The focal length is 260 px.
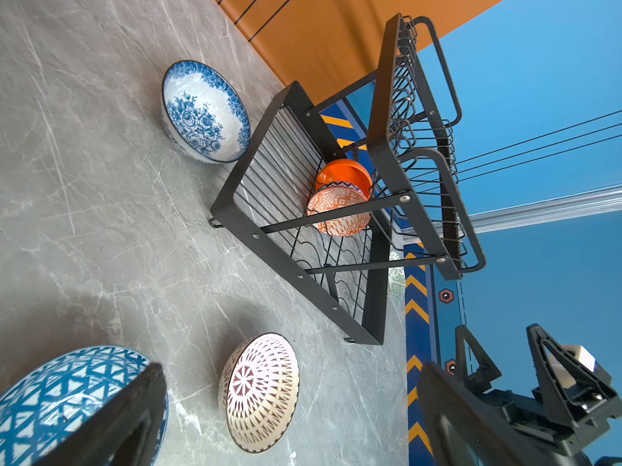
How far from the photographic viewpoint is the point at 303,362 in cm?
44.4

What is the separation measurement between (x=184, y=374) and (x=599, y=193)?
3.322 feet

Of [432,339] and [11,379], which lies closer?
[11,379]

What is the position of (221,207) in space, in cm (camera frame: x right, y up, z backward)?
(-10.9, 2.9, -30.8)

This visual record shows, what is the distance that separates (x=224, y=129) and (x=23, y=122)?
0.20m

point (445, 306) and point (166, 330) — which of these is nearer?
point (166, 330)

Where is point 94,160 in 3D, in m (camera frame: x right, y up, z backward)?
(-0.222, 0.069, -0.251)

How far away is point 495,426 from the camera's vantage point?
0.230 feet

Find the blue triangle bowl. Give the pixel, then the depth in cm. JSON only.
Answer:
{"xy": [51, 395], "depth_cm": 18.9}

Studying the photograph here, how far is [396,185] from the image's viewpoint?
0.748 feet

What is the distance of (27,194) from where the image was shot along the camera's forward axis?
0.683 feet

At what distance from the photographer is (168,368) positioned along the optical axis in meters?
0.28

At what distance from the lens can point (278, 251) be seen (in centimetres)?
34.6

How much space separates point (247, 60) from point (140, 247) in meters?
0.37

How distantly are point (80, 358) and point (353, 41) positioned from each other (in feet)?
1.90

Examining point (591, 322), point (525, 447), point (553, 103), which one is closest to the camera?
point (525, 447)

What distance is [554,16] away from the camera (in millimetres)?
432

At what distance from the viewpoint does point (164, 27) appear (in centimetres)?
33.9
